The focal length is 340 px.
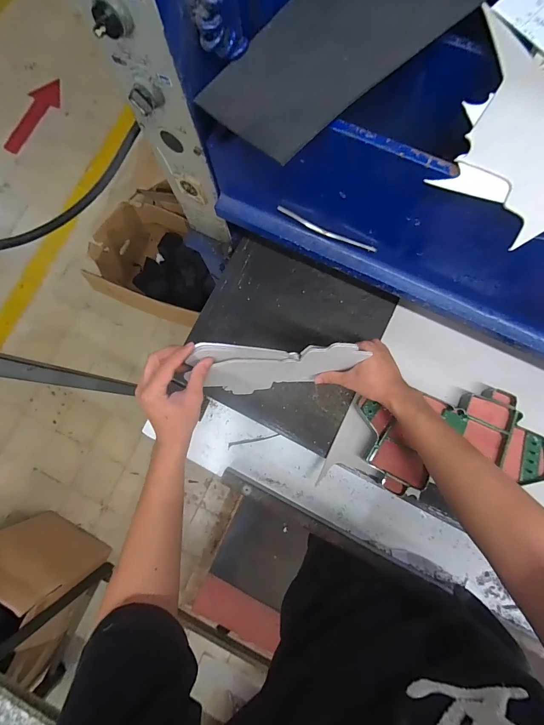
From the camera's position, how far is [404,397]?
1.531ft

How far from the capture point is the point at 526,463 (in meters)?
0.527

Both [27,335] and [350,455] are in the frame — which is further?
[27,335]

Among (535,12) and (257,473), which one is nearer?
(535,12)

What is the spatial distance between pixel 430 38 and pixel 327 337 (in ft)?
1.299

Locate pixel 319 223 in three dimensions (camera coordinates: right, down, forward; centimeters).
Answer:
(6.7, -19.4, 47.0)

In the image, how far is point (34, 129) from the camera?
204.2 centimetres

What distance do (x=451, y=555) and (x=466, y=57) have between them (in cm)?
68.8

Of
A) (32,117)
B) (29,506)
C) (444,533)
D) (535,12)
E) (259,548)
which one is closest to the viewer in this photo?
(535,12)

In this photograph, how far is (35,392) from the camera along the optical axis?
5.756 feet

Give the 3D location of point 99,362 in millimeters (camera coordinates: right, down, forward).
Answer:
(-884, -1, 1726)

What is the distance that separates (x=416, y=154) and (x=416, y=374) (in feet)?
1.261

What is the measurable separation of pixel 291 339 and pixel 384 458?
258mm

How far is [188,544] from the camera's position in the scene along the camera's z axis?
160.1 centimetres

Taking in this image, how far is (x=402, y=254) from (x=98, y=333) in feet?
5.627

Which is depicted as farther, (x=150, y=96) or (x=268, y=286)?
(x=268, y=286)

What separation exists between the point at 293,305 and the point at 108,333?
146.4 centimetres

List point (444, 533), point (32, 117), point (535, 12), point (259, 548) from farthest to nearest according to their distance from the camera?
point (32, 117)
point (259, 548)
point (444, 533)
point (535, 12)

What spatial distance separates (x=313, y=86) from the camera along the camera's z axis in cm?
30.9

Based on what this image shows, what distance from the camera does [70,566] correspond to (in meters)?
1.295

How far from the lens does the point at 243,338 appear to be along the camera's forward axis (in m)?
0.613

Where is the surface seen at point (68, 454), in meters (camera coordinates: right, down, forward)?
(-1.042, 0.469, 1.725)

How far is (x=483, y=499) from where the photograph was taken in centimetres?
36.7
